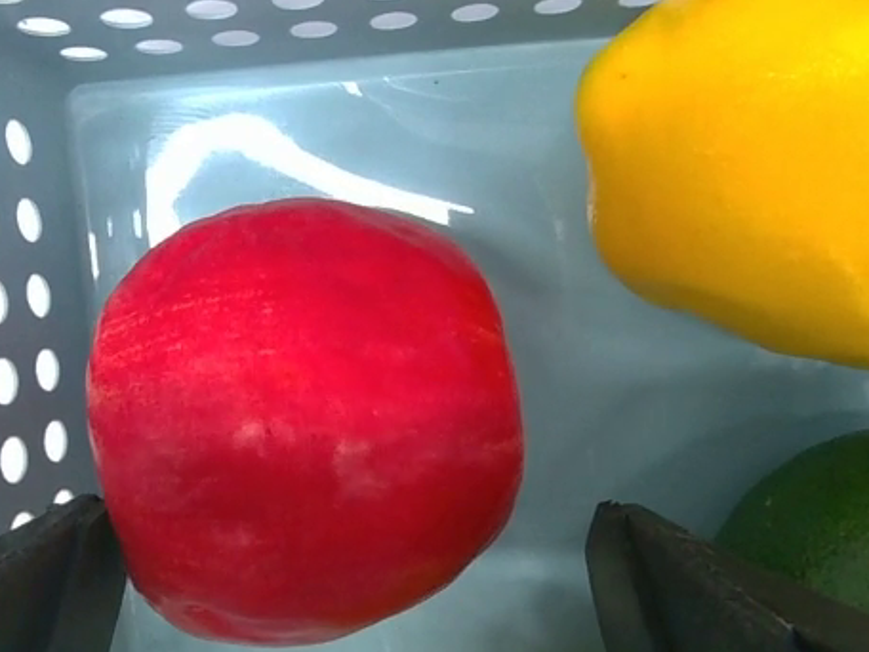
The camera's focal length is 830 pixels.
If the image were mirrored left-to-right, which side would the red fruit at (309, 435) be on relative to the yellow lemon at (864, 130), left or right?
Right
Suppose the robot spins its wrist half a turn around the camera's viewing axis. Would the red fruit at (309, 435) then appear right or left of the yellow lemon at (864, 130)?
Right
